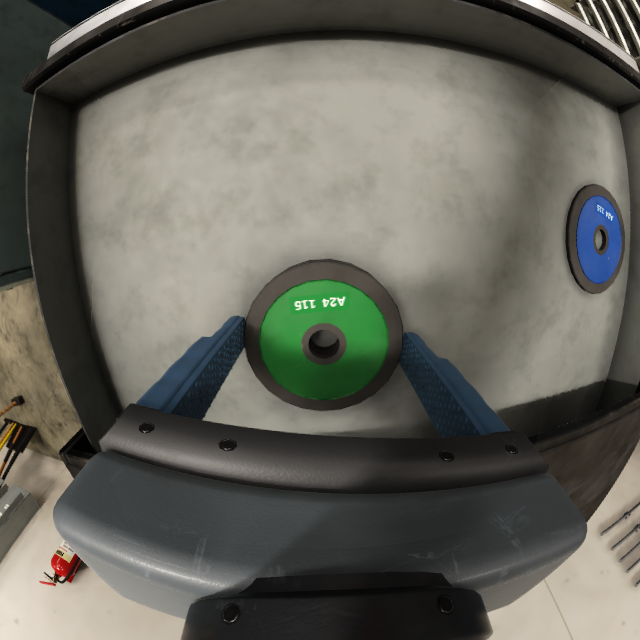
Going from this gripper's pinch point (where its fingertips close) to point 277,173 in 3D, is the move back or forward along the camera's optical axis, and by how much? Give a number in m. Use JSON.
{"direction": "back", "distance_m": 0.020}

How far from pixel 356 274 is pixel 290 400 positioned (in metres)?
0.107

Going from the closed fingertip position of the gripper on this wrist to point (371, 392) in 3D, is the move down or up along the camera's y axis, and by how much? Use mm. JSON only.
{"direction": "down", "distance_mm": 41}

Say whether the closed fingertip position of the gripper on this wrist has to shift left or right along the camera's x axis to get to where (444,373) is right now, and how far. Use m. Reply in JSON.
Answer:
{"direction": "right", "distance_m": 0.063}

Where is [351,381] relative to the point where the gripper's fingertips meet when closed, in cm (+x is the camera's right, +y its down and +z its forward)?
(2.0, 3.1, 0.3)

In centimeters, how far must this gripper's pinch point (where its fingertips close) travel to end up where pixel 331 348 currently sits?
1.6

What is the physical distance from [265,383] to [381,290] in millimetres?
108

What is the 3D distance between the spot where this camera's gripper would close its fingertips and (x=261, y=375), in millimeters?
53

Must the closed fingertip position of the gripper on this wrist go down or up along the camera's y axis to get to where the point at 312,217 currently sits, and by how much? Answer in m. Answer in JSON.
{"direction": "up", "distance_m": 0.087}

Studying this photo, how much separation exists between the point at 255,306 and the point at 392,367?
10.8 centimetres

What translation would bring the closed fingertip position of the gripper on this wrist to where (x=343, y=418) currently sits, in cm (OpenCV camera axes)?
(1.8, 7.3, 4.0)

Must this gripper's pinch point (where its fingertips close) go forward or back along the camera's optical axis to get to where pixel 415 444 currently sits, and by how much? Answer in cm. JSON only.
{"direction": "back", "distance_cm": 13.4}

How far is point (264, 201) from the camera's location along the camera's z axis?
0.634 ft

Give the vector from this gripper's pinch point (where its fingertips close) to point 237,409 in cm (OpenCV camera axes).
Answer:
(-7.7, 6.6, 3.7)

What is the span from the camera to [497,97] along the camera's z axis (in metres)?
0.162

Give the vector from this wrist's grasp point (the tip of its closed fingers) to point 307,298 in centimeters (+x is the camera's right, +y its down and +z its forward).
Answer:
(-1.1, -2.9, -1.6)

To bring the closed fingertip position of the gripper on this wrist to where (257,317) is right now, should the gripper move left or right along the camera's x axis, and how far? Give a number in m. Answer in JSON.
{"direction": "left", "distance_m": 0.046}

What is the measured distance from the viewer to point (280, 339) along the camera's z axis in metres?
0.201

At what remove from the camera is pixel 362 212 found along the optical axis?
19.6cm

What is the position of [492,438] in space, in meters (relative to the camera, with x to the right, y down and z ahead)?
(0.054, 0.037, 0.075)
